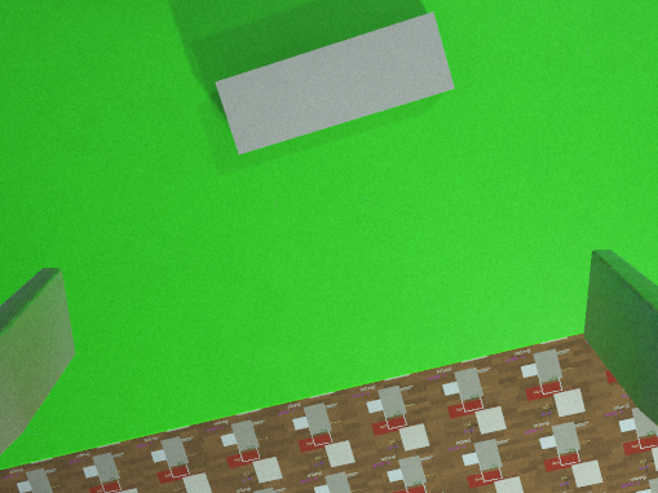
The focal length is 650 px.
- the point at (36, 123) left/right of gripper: Left
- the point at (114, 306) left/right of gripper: Left
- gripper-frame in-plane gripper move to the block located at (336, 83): 0.9 cm right / 1.0 cm up
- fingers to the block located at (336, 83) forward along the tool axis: 25.7 cm
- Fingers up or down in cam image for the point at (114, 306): Down
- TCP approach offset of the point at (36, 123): 30.0 cm
